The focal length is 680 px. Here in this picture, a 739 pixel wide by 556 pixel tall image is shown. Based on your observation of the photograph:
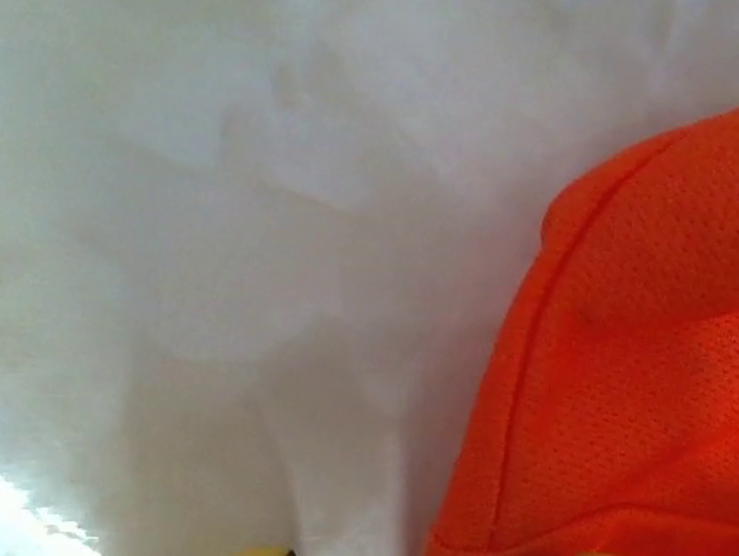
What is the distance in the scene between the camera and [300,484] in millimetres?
96

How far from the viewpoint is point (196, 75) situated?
87mm

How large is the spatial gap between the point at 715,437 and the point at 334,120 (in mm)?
72

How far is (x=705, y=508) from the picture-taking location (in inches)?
3.95

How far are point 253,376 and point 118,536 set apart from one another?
0.094 ft

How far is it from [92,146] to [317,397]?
0.140 ft

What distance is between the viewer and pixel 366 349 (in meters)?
0.095

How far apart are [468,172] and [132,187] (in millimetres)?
43

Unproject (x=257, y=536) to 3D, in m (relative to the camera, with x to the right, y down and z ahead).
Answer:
(-0.016, 0.037, 0.096)

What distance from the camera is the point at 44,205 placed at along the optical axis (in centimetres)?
8.7

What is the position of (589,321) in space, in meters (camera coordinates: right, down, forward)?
(0.029, 0.006, 0.088)

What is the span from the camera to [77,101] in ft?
0.281

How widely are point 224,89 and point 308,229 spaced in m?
0.020

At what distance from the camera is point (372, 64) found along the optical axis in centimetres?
9.0

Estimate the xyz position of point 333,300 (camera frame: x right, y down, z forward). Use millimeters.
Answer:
(-5, 3, 94)

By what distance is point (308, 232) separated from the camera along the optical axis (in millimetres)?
92

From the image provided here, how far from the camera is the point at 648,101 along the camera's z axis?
97 mm

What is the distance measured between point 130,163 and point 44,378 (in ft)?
0.097
